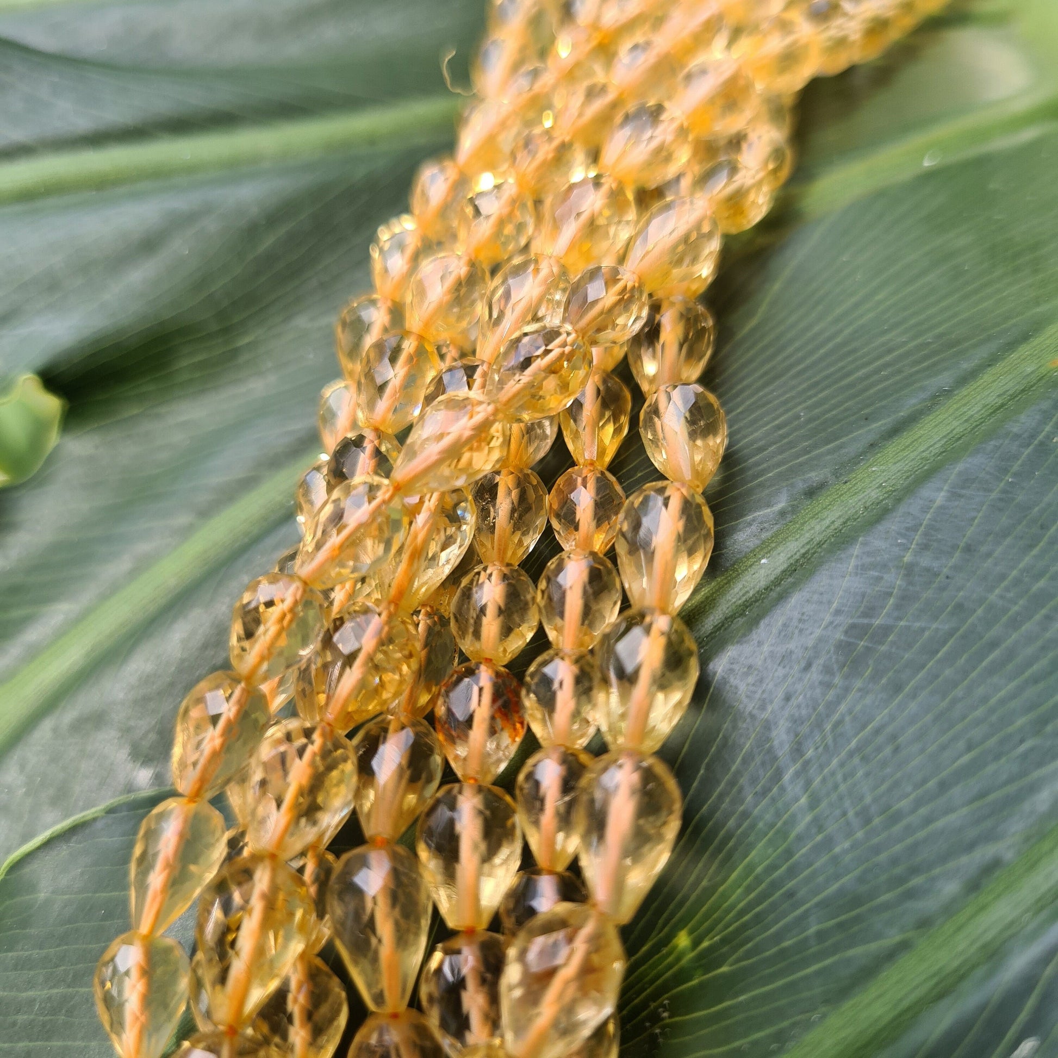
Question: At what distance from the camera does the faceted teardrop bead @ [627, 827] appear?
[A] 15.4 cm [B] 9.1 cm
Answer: [B]

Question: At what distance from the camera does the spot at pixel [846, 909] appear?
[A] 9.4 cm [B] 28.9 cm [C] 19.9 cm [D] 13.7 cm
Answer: [A]

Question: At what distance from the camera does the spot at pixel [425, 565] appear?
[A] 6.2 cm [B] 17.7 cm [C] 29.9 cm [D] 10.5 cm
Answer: [D]

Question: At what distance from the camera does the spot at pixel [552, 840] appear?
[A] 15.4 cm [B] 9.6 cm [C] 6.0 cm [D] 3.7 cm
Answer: [B]

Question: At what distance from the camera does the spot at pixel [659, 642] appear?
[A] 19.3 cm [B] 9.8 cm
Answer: [B]

